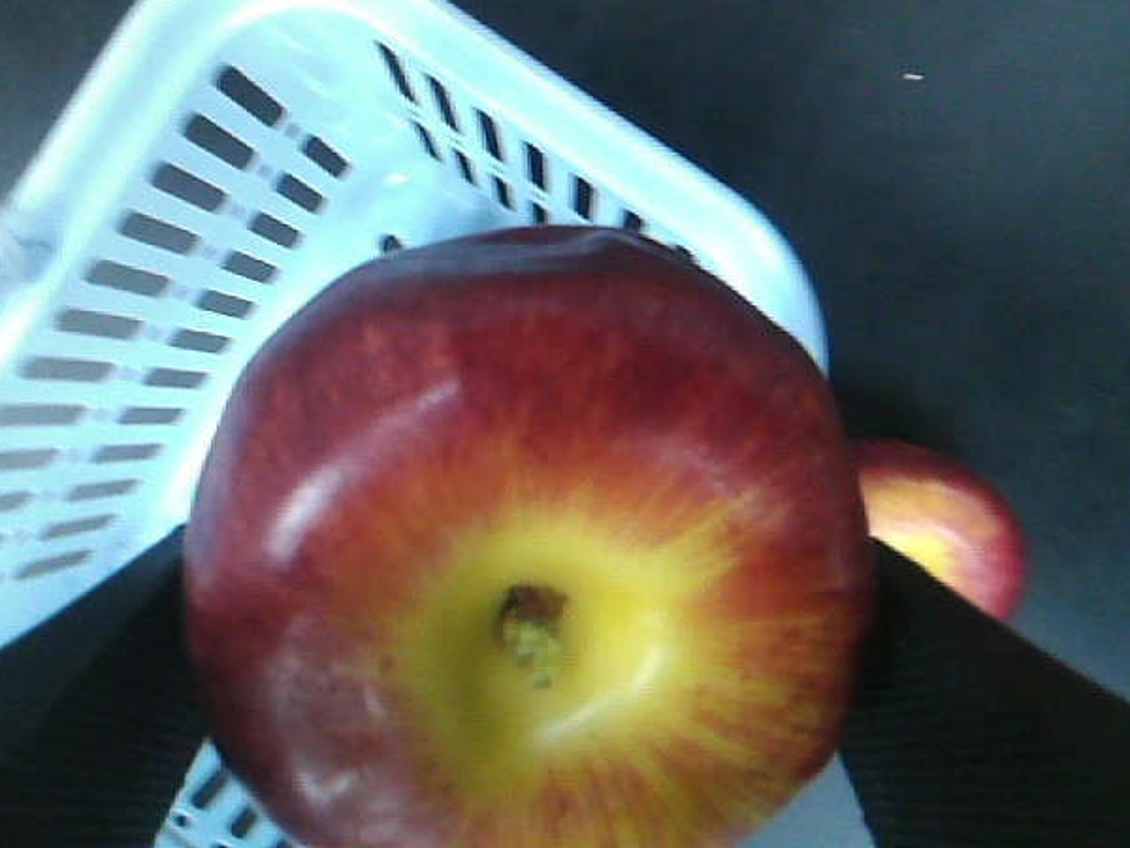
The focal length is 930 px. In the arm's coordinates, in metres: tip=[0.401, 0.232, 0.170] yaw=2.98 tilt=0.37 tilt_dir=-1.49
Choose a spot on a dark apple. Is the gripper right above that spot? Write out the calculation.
Dark apple: pixel (530, 556)
Going straight down, the gripper lands at: (537, 598)
Offset right in the image ≈ 0.001 m
Offset up in the image ≈ 0.011 m
Image right, in the arm's axes = (cos(yaw), sin(yaw)) = (cos(2.98), sin(2.98)) = (-0.987, 0.161)
Image up, in the arm's axes = (-sin(yaw), cos(yaw)) = (-0.161, -0.987)
Move = offset right × image right + offset up × image up = 0.001 × (-0.987, 0.161) + 0.011 × (-0.161, -0.987) = (-0.003, -0.011) m
Target = tip + move = (0.401, 0.232) + (-0.003, -0.011) = (0.398, 0.221) m
Distance to move = √((-0.003)² + (-0.011)²) = 0.011 m
Lined up (within 0.02 m)? 0.011 < 0.02, so yes
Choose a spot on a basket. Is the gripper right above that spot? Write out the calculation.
Basket: pixel (292, 114)
Going straight down, the gripper lands at: (537, 598)
Offset right in the image ≈ -0.091 m
Offset up in the image ≈ 0.106 m
Image right, in the arm's axes = (cos(yaw), sin(yaw)) = (cos(2.98), sin(2.98)) = (-0.987, 0.161)
Image up, in the arm's axes = (-sin(yaw), cos(yaw)) = (-0.161, -0.987)
Move = offset right × image right + offset up × image up = -0.091 × (-0.987, 0.161) + 0.106 × (-0.161, -0.987) = (0.073, -0.119) m
Target = tip + move = (0.401, 0.232) + (0.073, -0.119) = (0.474, 0.113) m
Distance to move = √(0.073² + (-0.119)²) = 0.140 m
Lined up (within 0.02 m)? 0.140 ≥ 0.02, so no
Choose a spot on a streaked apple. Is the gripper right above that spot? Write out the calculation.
Streaked apple: pixel (929, 504)
Going straight down, the gripper lands at: (537, 598)
Offset right in the image ≈ 0.117 m
Offset up in the image ≈ -0.014 m (measured parallel to the ground, though from here the point appears above the landing spot)
Image right, in the arm's axes = (cos(yaw), sin(yaw)) = (cos(2.98), sin(2.98)) = (-0.987, 0.161)
Image up, in the arm's axes = (-sin(yaw), cos(yaw)) = (-0.161, -0.987)
Move = offset right × image right + offset up × image up = 0.117 × (-0.987, 0.161) + (-0.014) × (-0.161, -0.987) = (-0.113, 0.033) m
Target = tip + move = (0.401, 0.232) + (-0.113, 0.033) = (0.288, 0.265) m
Distance to move = √((-0.113)² + 0.033²) = 0.118 m
Lined up (within 0.02 m)? 0.118 ≥ 0.02, so no
